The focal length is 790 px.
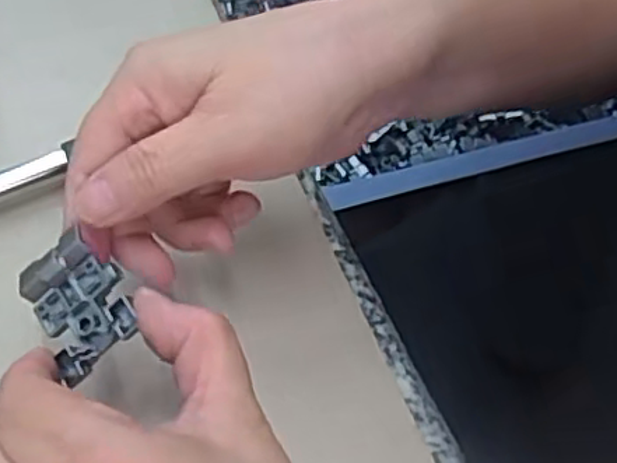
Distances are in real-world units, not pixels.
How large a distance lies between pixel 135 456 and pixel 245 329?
0.110m

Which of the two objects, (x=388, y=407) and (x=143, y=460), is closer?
(x=143, y=460)

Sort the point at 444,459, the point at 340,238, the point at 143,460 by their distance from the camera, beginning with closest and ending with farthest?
1. the point at 143,460
2. the point at 444,459
3. the point at 340,238

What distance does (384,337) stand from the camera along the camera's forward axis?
29.8 centimetres

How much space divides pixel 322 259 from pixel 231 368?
10.0cm

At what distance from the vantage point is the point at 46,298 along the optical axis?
0.807 feet

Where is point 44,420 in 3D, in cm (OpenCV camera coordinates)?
(-6.5, 4.6, 18.8)

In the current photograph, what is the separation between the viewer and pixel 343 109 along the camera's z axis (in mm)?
244

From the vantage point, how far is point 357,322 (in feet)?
0.985

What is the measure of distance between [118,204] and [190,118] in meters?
0.036

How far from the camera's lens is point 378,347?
295 millimetres

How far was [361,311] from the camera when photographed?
30.3 centimetres

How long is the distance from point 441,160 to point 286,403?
0.130m

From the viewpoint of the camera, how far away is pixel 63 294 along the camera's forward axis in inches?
9.69

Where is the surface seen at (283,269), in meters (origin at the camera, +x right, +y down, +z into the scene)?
(-0.011, 0.014, 0.306)

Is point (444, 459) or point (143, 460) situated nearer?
point (143, 460)

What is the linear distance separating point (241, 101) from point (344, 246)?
4.10 inches

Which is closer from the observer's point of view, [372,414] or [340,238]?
[372,414]

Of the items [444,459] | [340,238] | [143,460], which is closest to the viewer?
[143,460]

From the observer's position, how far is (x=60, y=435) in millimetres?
184

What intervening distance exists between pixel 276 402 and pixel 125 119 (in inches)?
4.31

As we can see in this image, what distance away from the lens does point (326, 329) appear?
0.971ft

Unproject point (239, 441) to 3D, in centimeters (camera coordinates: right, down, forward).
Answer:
(-1.8, 5.4, 20.6)
